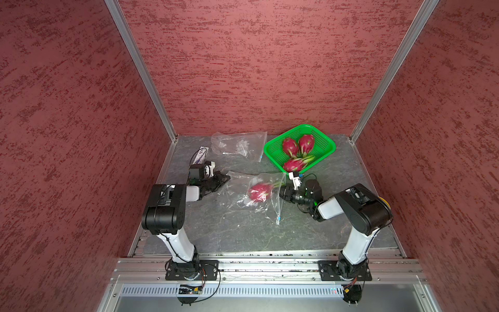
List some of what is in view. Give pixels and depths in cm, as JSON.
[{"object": "aluminium rail frame", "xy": [250, 267], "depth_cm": 77.2}, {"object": "green plastic basket", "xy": [324, 145], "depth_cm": 113.0}]
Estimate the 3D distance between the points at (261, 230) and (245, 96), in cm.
68.9
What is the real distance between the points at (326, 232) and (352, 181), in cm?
34.2
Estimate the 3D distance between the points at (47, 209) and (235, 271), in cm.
63.7
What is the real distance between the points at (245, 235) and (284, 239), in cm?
17.1
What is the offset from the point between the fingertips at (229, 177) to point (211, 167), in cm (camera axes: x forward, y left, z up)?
-4.0, 8.4, 5.6
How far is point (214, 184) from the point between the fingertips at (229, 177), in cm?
12.0
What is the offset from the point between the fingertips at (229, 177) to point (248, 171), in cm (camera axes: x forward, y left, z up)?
9.3, -9.2, 2.4
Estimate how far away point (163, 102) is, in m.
1.068
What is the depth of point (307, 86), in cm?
98.0
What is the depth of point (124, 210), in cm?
80.8
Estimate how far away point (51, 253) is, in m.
0.524
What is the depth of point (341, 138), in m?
1.240
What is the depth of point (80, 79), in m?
0.602
